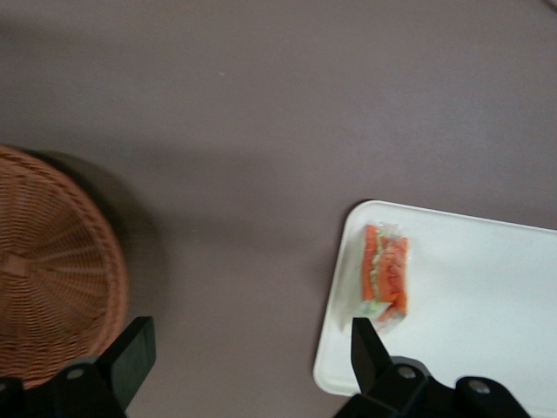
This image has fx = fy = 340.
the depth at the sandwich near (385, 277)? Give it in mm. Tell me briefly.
Relative to the camera, the sandwich near (385, 277) sits at a depth of 396 millimeters.
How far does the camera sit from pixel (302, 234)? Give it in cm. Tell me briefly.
Pixel (302, 234) sits 41.0 centimeters from the camera.
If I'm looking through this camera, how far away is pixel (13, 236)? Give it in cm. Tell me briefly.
Relative to the camera, pixel (13, 236) sits at a depth of 39.9 centimeters.
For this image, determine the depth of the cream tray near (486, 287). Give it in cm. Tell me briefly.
The cream tray near (486, 287) is at a depth of 41.9 centimeters.
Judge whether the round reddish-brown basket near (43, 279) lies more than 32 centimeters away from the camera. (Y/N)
Y
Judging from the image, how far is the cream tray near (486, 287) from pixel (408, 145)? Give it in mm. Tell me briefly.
The cream tray near (486, 287) and pixel (408, 145) are 206 millimeters apart.
